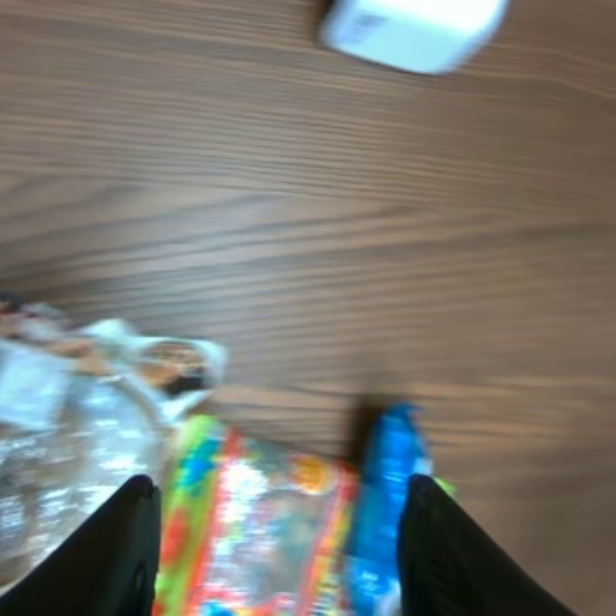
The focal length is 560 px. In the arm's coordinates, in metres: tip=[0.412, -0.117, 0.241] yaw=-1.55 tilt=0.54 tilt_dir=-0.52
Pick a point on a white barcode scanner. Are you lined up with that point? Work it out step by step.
White barcode scanner: pixel (413, 35)
Where the gripper would land: (151, 372)
Gap right in the image ~ 0.151 m
Gap up in the image ~ 0.203 m
Image right, in the arm's axes = (cos(yaw), sin(yaw)) = (cos(-1.55), sin(-1.55)) = (0.021, -1.000)
Image up, in the arm's axes = (-sin(yaw), cos(yaw)) = (1.000, 0.021)
Move = gap right * image right + gap up * image up = 0.151 * (0.021, -1.000) + 0.203 * (1.000, 0.021) = (0.206, -0.147) m
Goal = tip + move = (0.412, -0.117) + (0.206, -0.147) = (0.618, -0.264) m
Length of the move = sqrt(0.206**2 + (-0.147)**2) = 0.253 m
Lined up (within 0.02 m)? 0.253 >= 0.02, so no
